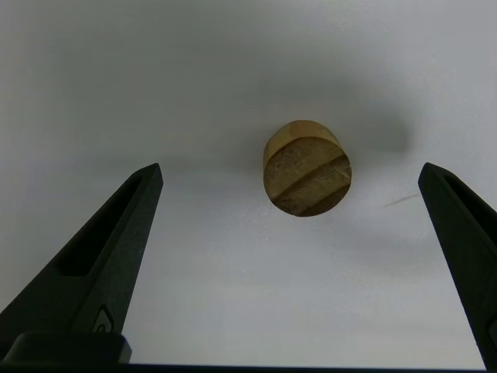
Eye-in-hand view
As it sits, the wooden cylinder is 2 cm tall.
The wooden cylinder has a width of 3 cm.
